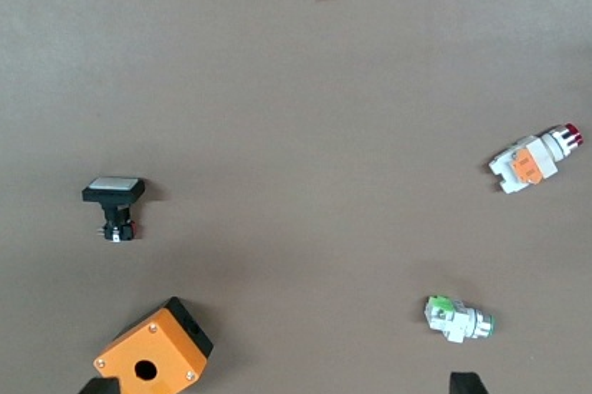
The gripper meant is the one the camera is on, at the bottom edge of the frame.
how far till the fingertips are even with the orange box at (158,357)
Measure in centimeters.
about 33.9 centimeters
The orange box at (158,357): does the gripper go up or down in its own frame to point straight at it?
down
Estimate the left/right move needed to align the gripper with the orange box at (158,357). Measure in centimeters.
14.4 centimeters left
